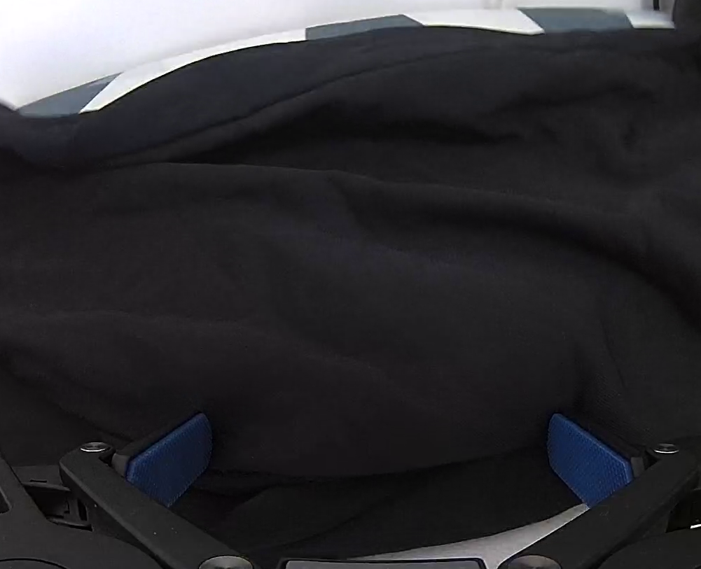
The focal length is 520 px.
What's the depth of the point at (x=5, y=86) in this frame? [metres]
approximately 0.372 metres
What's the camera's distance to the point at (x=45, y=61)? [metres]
approximately 0.368 metres
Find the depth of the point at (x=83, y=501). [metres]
approximately 0.075 metres
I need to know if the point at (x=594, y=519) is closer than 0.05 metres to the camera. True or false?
false
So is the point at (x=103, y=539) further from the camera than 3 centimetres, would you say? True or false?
true
